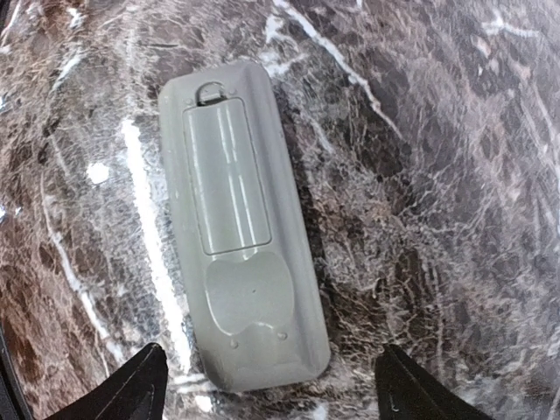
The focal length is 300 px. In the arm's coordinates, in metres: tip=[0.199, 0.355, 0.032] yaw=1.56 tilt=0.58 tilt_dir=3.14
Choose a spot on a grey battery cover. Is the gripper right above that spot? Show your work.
Grey battery cover: pixel (246, 260)
Where the gripper would land: (273, 360)
Gap right in the picture ≈ -0.009 m
Gap up in the picture ≈ 0.036 m
Picture right, in the arm's axes = (cos(yaw), sin(yaw)) = (cos(1.56), sin(1.56)) = (0.011, 1.000)
Picture up, in the arm's axes = (-sin(yaw), cos(yaw)) = (-1.000, 0.011)
Move = gap right × picture right + gap up × picture up = -0.009 × (0.011, 1.000) + 0.036 × (-1.000, 0.011) = (-0.036, -0.009) m
New position = tip + move = (0.199, 0.355) + (-0.036, -0.009) = (0.163, 0.346) m
Distance to move = √((-0.036)² + (-0.009)²) = 0.037 m
Lined up (within 0.02 m)? 0.037 ≥ 0.02, so no
